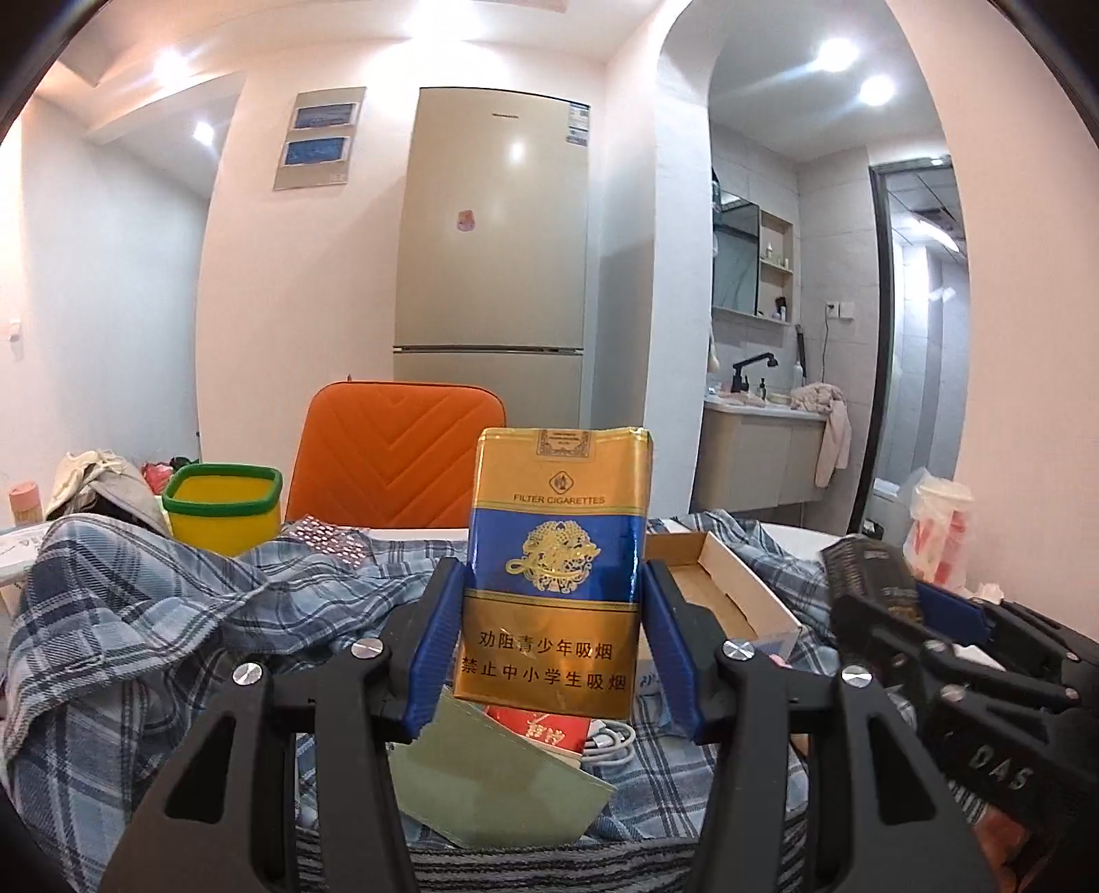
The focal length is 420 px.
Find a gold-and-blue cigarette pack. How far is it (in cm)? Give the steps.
Pixel: (551, 608)
Endpoints: (468, 558), (640, 575)
Span in pixels = √((640 - 468)² + (575 - 558)²) = 173 px
True span ≈ 4.8 cm
Depth = focal length × true span / span in pixels = 420 × 4.8 / 173 = 11.7 cm
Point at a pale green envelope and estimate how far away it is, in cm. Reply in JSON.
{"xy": [471, 780], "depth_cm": 15.2}
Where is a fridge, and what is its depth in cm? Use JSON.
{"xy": [494, 218], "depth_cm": 99.8}
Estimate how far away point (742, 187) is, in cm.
167.3
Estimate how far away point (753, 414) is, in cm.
144.5
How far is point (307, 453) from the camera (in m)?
0.600
